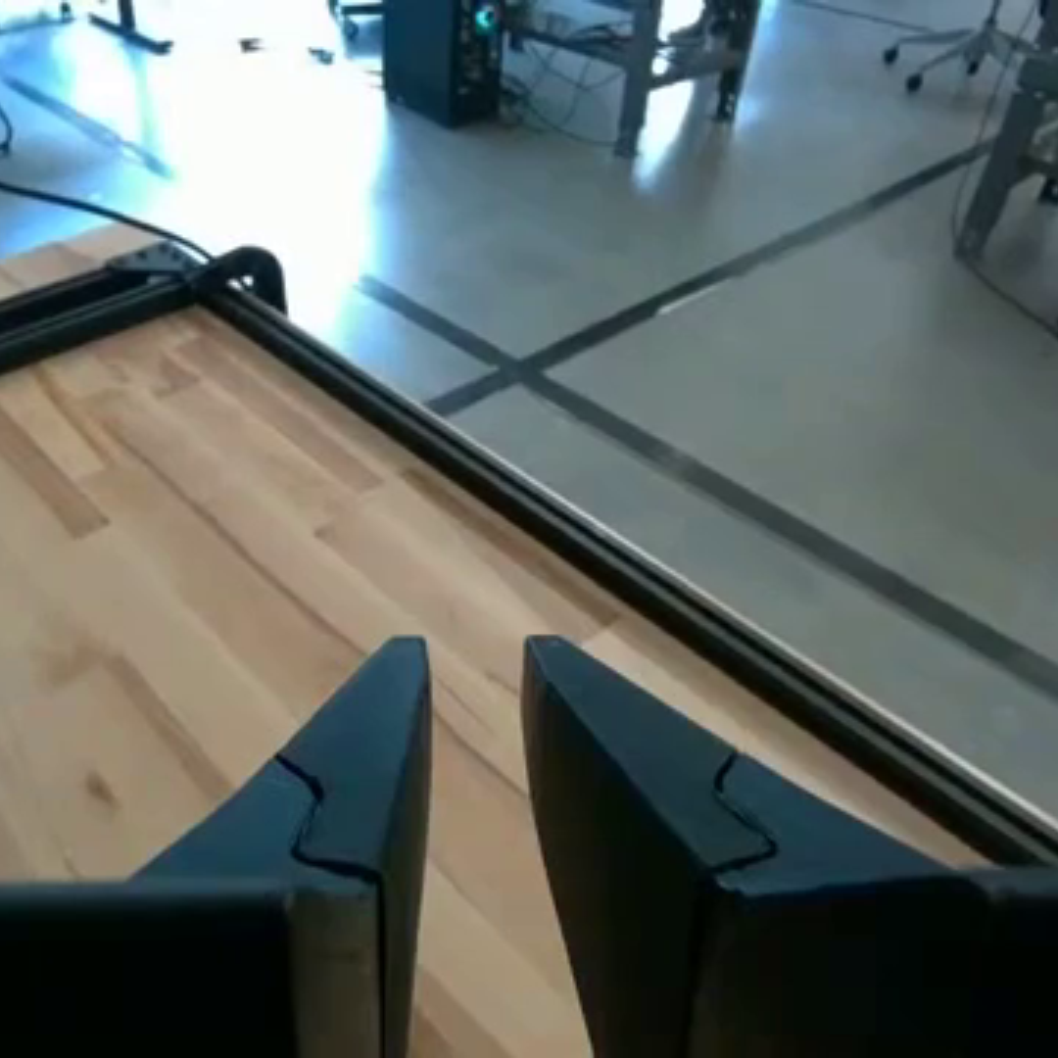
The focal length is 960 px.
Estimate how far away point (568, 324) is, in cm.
241.9
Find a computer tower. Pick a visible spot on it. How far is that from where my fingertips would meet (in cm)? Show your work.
Where the fingertips would meet: pixel (493, 683), depth ≈ 10.9 cm
Computer tower: pixel (459, 74), depth ≈ 336.3 cm
Ahead = object depth - fingertip depth = 336.3 - 10.9 = 325.4 cm
Right of the fingertips ≈ 20.0 cm
Down from the fingertips ≈ -158.5 cm
Distance = √(ahead² + right² + down²) = √(325.4² + 20.0² + (-158.5)²) = 362.5 cm
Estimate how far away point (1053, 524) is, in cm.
183.9
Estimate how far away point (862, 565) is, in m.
1.750
